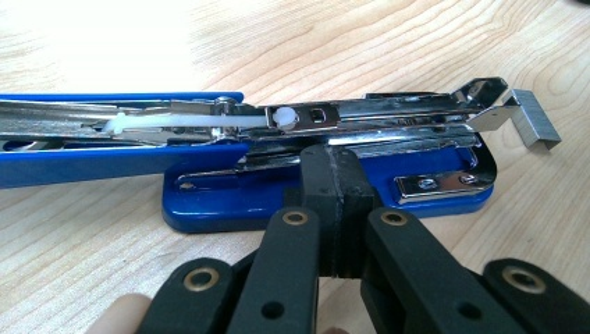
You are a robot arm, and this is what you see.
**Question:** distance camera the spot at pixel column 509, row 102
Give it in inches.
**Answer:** Depth: 4.5 inches.

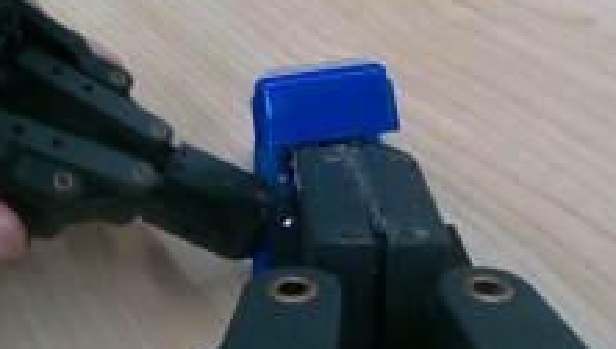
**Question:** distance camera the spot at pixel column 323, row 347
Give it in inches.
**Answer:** Depth: 2.4 inches.

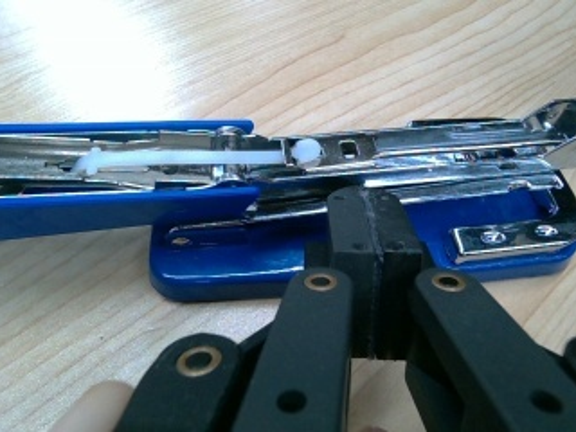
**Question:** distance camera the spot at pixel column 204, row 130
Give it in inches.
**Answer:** Depth: 4.2 inches.

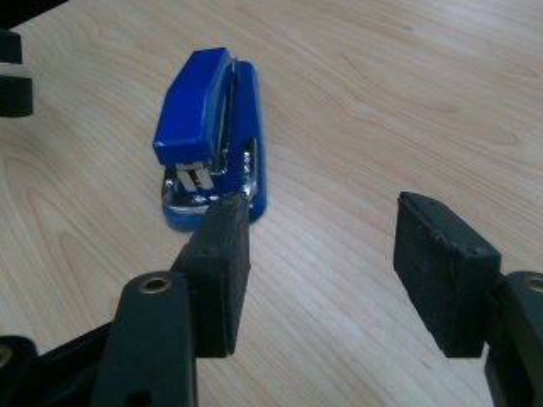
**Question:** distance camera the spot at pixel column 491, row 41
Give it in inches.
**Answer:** Depth: 10.3 inches.

